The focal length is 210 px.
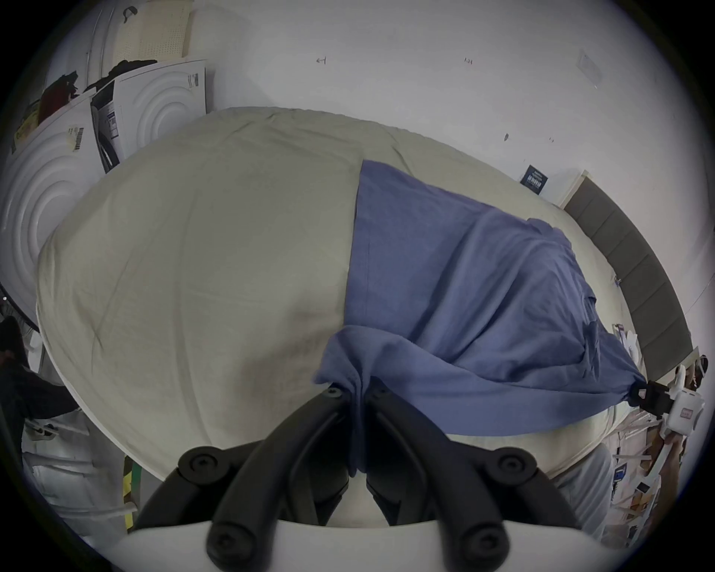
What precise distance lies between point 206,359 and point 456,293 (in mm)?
258

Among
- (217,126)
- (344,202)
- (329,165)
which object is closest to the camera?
(344,202)

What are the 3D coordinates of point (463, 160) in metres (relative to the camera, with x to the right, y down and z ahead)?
(0.394, -0.471, 0.636)

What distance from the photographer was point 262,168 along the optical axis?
1.007ft

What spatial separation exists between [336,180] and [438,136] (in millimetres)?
881

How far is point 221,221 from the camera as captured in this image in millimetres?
224

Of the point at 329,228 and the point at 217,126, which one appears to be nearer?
the point at 329,228

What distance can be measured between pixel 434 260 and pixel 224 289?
0.785 ft

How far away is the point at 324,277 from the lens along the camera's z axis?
20.8 centimetres

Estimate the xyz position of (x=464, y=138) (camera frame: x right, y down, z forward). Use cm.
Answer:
(53.6, -74.8, 80.7)

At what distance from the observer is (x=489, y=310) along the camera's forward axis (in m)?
0.22

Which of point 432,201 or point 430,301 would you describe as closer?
point 430,301

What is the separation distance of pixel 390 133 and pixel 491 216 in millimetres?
521

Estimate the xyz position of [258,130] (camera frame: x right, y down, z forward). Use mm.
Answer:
(-269, -424, 432)

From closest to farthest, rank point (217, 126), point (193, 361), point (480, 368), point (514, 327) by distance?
point (193, 361) → point (480, 368) → point (514, 327) → point (217, 126)

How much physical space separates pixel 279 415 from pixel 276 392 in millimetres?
19

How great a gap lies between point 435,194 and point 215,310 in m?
0.37

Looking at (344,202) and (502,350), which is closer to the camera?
(502,350)

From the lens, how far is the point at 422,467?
0.145 feet

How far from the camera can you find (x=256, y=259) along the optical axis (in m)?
0.20

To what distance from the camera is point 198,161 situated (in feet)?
0.99

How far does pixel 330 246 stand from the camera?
23.2 centimetres

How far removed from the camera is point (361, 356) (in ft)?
0.38
